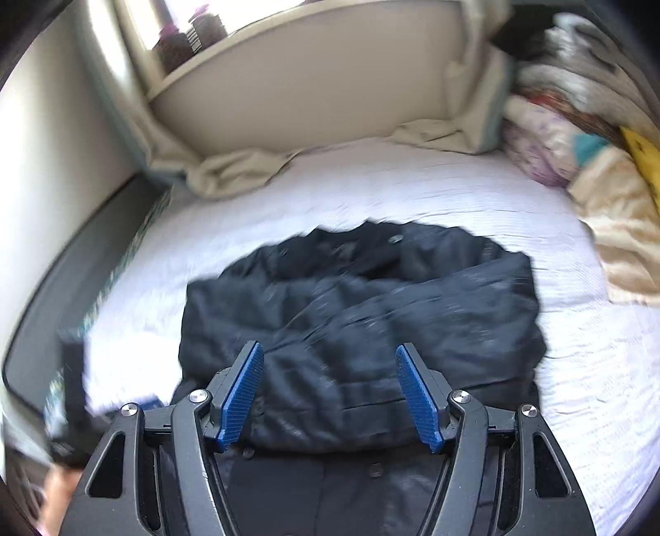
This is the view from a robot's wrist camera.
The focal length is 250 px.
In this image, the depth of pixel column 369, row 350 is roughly 24.5 cm.
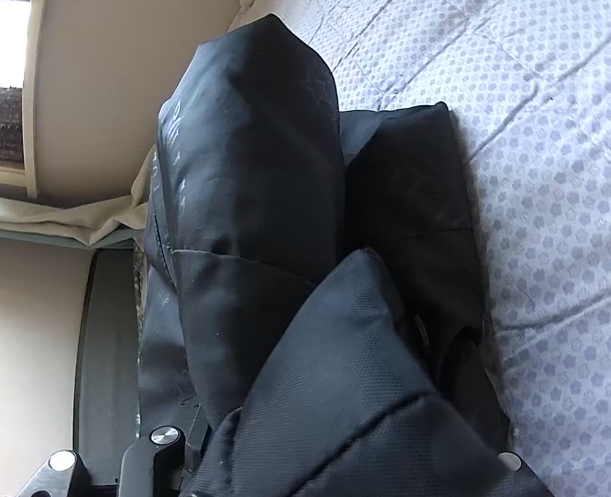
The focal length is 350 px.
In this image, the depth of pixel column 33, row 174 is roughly 91.1 cm.
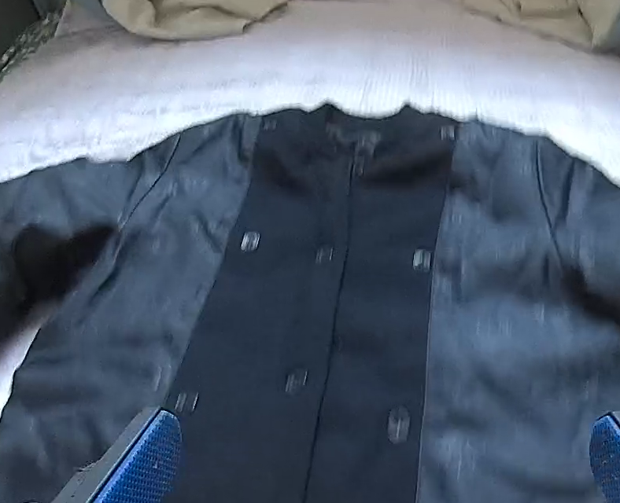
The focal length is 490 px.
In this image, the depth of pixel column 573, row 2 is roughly 71.7 cm.
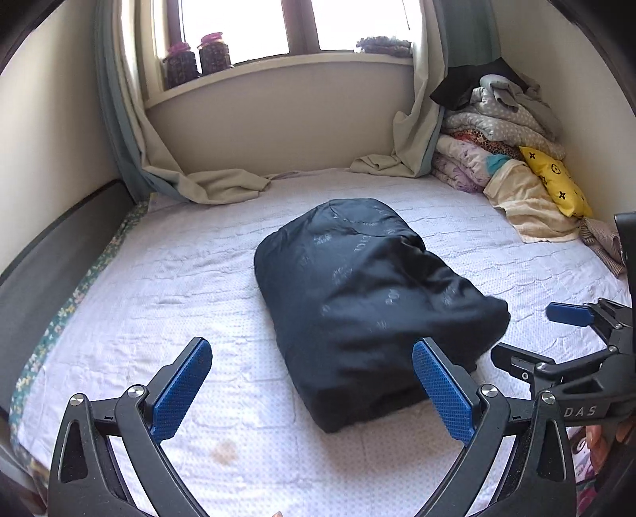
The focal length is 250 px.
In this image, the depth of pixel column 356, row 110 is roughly 83.0 cm.
